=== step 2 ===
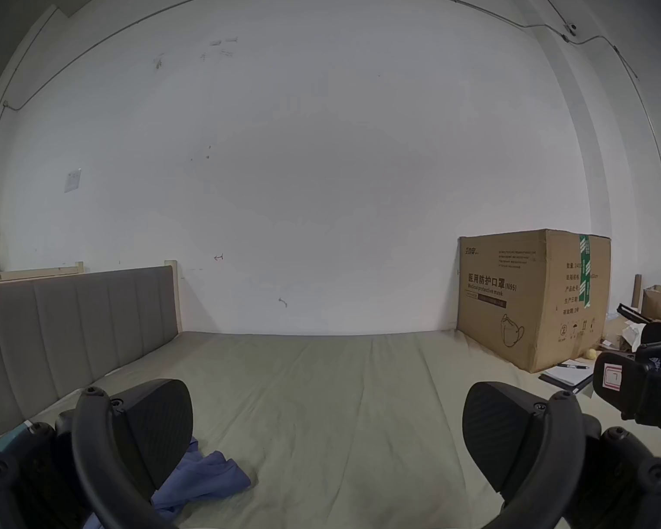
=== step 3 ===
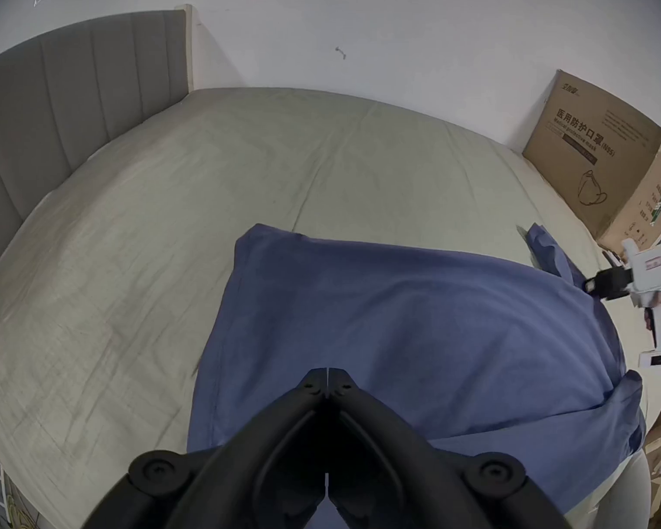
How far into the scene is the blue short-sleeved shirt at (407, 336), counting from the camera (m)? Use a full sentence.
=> The blue short-sleeved shirt at (407, 336) has a depth from the camera of 0.203m.
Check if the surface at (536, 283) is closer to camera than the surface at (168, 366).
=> Nope
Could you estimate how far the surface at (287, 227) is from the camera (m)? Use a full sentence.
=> Seen from the camera, the surface at (287, 227) lies at a depth of 0.273m.
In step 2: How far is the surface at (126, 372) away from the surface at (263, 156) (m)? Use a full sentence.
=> distance from the surface at (126, 372) to the surface at (263, 156) is roughly 1.141m
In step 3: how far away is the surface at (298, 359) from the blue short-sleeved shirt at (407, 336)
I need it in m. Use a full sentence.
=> Between the blue short-sleeved shirt at (407, 336) and the surface at (298, 359), the distance is 0.096m.
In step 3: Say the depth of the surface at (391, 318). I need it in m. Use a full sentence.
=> The camera's distance to the surface at (391, 318) comes out to 0.212m.
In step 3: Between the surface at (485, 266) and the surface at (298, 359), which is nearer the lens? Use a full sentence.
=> Depth-wise, of the surface at (298, 359) and the surface at (485, 266), the nearer is the surface at (298, 359).
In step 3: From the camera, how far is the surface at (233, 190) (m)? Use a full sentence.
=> The camera sees the surface at (233, 190) at a depth of 0.306m.
